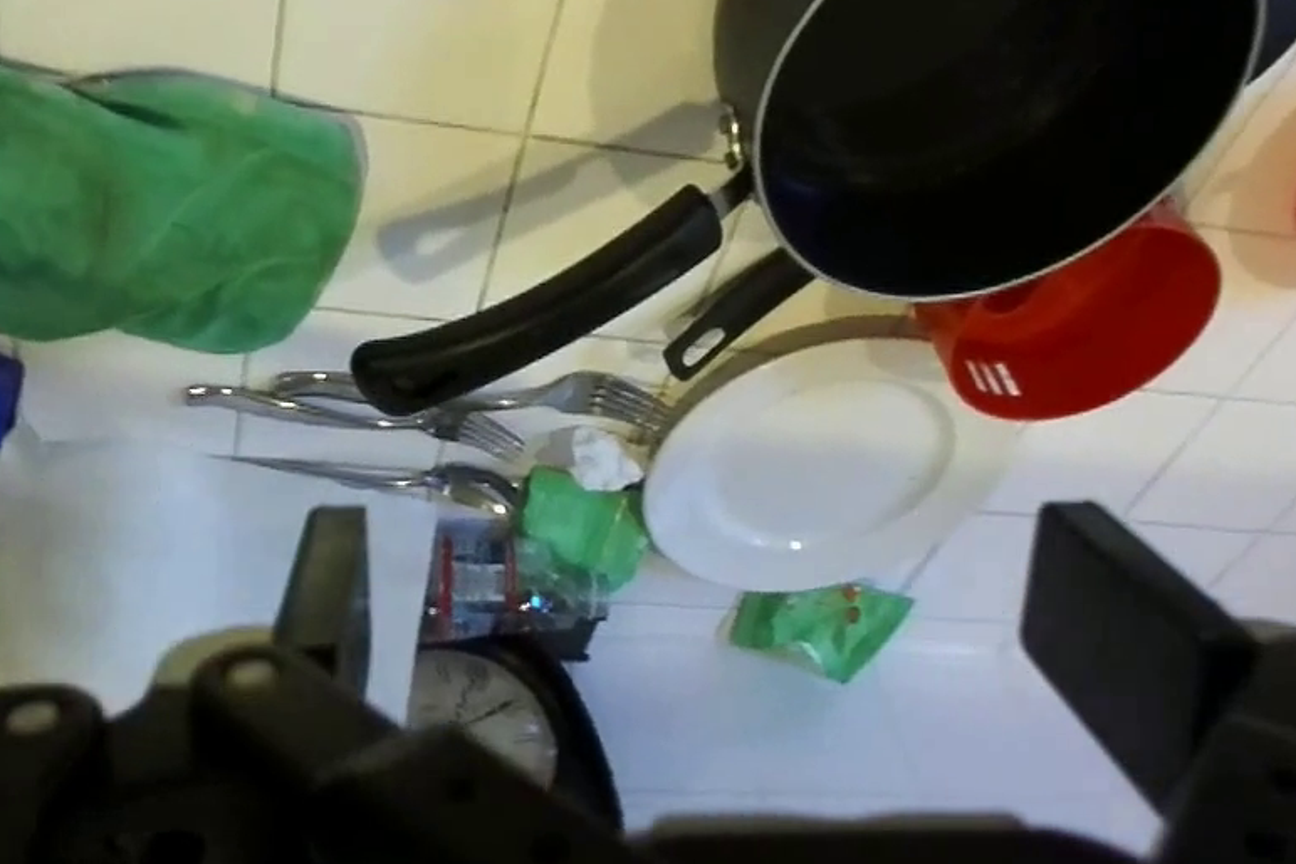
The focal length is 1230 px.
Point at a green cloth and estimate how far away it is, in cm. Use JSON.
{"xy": [145, 210], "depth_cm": 53.9}
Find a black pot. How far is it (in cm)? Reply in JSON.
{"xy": [1001, 69], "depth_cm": 53.0}
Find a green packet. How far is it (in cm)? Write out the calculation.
Pixel: (820, 626)
Edges: (741, 595), (885, 643)
Size in pixels = √((885 - 741)² + (643 - 595)²) = 152 px
Physical size ≈ 9.3 cm
Depth = focal length · physical size / size in pixels = 1230 · 9.3 / 152 = 75.3 cm
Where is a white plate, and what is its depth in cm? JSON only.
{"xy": [810, 462], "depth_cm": 68.9}
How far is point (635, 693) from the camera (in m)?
0.791
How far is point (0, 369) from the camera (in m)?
0.595
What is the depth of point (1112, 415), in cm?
70.0
